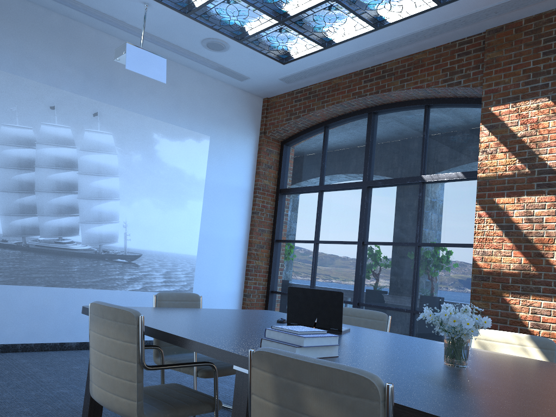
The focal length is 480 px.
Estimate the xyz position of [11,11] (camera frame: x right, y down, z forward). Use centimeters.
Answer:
(-300, -243, 542)

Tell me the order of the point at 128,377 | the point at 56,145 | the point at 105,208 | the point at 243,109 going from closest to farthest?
the point at 128,377 → the point at 56,145 → the point at 105,208 → the point at 243,109

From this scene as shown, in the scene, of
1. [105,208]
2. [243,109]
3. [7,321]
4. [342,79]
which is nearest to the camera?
[7,321]

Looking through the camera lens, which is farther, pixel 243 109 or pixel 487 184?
pixel 243 109

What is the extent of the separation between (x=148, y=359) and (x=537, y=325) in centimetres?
422

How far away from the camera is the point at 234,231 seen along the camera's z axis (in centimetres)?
753

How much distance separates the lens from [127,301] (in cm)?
634

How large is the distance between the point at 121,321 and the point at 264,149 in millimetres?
5673

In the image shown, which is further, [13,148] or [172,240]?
[172,240]

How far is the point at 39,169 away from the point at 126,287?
182 centimetres

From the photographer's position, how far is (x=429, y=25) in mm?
5232

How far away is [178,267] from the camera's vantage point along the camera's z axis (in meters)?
6.85

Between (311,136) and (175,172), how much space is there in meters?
2.28

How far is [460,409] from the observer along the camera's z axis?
4.87ft

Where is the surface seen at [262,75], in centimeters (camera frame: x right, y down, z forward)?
(-22, -222, 699)

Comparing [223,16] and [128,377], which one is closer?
[128,377]

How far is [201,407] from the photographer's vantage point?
271cm

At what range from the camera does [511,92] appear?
4.92 meters

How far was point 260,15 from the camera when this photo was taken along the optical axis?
5393 millimetres

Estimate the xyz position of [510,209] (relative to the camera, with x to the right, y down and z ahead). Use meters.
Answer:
(2.30, -0.18, 4.78)

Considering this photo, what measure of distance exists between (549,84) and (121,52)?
433 cm

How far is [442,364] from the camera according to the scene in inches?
91.4

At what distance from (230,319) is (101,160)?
3607mm
